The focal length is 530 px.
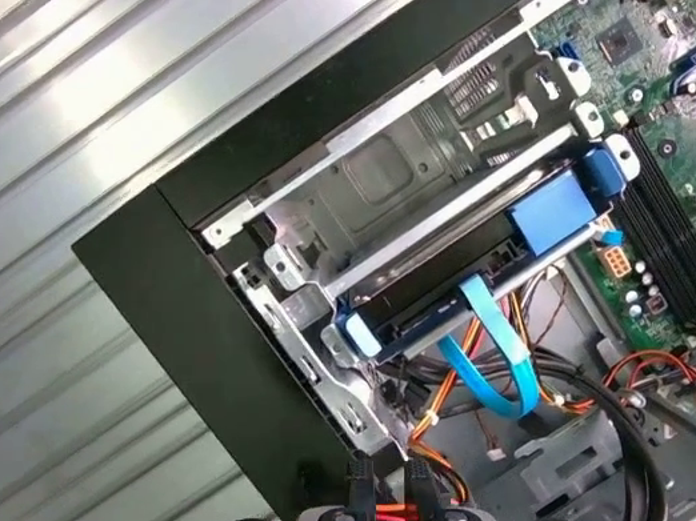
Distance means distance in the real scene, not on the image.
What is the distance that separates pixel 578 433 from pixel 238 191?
249 millimetres

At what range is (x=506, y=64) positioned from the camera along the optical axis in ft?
0.704

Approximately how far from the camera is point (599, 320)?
1.146ft

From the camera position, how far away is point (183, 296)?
17.7 cm

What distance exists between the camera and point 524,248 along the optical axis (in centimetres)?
19.5

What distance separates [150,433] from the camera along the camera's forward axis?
1.205 feet

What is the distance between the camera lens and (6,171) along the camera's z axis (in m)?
0.348

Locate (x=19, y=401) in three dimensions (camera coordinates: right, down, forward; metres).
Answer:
(-0.226, 0.098, 0.365)

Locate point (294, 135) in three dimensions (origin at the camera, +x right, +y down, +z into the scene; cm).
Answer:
(-1.7, -4.0, 17.0)

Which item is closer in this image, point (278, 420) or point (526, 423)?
point (278, 420)

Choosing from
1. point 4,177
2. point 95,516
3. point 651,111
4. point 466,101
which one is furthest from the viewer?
point 95,516

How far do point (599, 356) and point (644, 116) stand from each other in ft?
0.524

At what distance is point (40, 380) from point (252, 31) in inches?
10.78

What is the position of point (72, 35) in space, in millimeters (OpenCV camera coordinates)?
(-173, -141, 338)

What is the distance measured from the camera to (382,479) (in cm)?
18.9

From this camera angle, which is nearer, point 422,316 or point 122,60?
point 422,316

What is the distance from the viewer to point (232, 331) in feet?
0.584

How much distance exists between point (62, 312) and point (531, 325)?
1.041 feet

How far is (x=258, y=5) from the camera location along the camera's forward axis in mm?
337

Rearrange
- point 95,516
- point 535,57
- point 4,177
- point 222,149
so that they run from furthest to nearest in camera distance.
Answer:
1. point 95,516
2. point 4,177
3. point 535,57
4. point 222,149

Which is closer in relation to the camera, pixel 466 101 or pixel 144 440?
pixel 466 101

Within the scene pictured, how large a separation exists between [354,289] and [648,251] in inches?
9.08

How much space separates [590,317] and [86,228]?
0.342 metres
